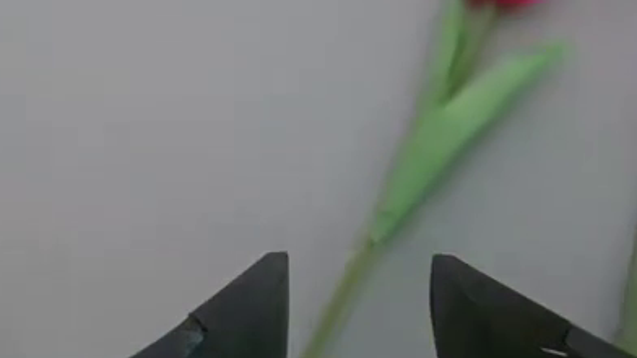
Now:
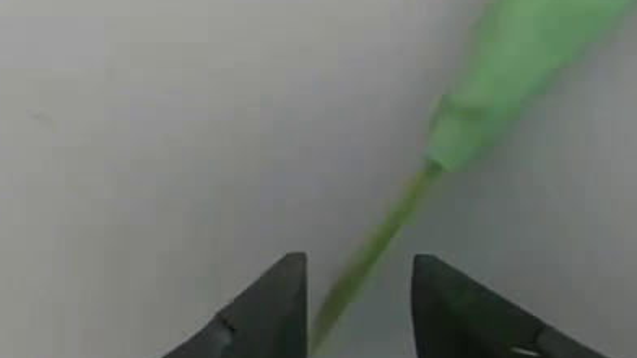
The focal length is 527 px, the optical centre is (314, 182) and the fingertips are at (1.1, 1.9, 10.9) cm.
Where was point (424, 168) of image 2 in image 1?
[365, 245]
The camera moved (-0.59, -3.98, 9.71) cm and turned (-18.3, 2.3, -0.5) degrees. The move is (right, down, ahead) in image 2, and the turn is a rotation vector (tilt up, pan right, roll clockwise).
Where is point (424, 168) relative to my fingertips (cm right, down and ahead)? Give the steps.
Same point in image 1: (365, 245)
Lens distortion: small
With the camera's turn undone = (365, 245) rotated by (18.3, -2.3, 0.5) degrees = (344, 75)
Shift in y = 75 - 168 = -93 px
Pixels from centre = 75 - 182 = -107 px
Depth = (focal length * move down - pixels from centre * move ahead) / shift = (527 * (-3.98) - (-107) * 9.71) / (-93) = (-2097.46 - (-1038.97)) / (-93) = -1058.49 / (-93) = 11.4 cm
Right of the camera = (x - centre x) * depth / focal length = (424 - 314) * 11.4 / 527 = 2.4 cm
Down from the camera = (y - centre y) * depth / focal length = (168 - 182) * 11.4 / 527 = -0.3 cm
From the fingertips = (right, down, depth) - fingertips = (2.4, -0.3, 11.4) - (1.1, 1.9, 10.9) = (1.3, -2.2, 0.5) cm
Between the fingers? no
